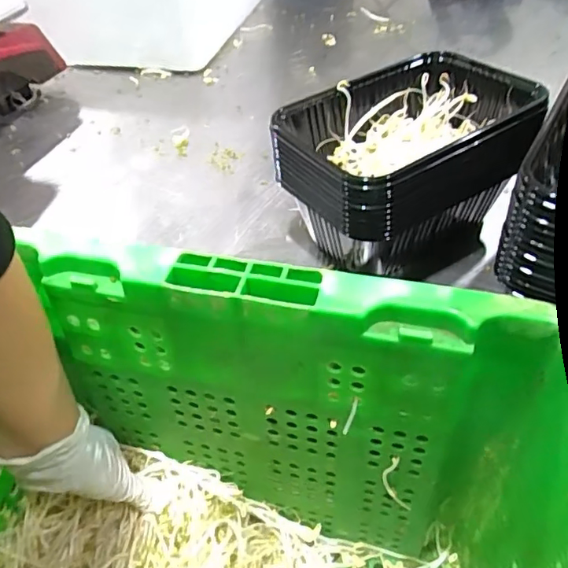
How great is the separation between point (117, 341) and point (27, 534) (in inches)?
6.52

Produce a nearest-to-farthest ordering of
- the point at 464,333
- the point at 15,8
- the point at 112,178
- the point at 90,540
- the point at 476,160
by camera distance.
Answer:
the point at 464,333 < the point at 476,160 < the point at 90,540 < the point at 112,178 < the point at 15,8

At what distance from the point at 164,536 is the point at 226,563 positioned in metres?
0.050

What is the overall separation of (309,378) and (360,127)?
8.32 inches

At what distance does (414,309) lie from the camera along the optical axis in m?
0.294

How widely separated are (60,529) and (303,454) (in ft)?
0.633

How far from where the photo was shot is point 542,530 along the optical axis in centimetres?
28.4

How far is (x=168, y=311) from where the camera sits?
32.7 centimetres

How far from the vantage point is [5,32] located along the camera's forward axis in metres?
0.625

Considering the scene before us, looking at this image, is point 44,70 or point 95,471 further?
point 44,70

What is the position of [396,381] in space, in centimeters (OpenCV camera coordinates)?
(6.6, 5.7, 31.7)

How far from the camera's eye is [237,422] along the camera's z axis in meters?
0.394

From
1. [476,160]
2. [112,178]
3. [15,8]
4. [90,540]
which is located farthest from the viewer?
[15,8]

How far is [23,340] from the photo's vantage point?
0.302 m

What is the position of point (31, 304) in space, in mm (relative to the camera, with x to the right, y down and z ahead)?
(-142, 11, 303)

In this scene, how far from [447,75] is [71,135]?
0.409 meters

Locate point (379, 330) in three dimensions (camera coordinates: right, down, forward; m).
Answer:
(0.053, 0.026, 0.301)

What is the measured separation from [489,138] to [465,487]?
251 mm

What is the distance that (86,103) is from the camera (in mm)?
697

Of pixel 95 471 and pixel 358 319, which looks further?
pixel 95 471

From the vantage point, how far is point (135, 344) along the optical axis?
35.9cm

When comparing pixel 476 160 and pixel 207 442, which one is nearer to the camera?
pixel 476 160

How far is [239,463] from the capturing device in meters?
0.440
